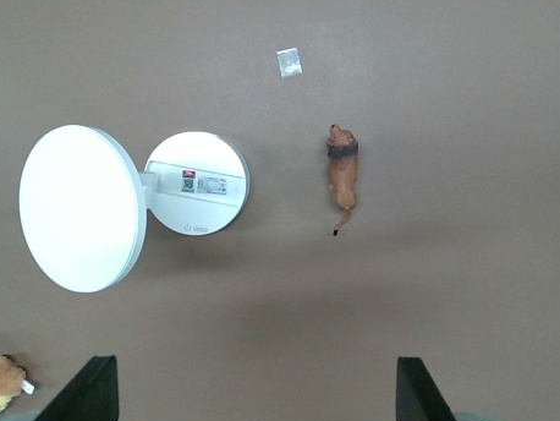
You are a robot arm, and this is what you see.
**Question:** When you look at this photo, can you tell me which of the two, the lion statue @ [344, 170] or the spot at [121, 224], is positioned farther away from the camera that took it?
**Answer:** lion statue @ [344, 170]

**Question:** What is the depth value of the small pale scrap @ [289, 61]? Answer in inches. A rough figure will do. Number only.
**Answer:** 22

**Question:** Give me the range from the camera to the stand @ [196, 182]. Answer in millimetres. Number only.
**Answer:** 545

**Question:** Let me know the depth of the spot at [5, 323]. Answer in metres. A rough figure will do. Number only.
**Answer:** 0.62

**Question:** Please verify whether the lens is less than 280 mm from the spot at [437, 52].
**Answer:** No

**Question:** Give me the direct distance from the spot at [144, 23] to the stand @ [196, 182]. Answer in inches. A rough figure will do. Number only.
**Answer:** 8

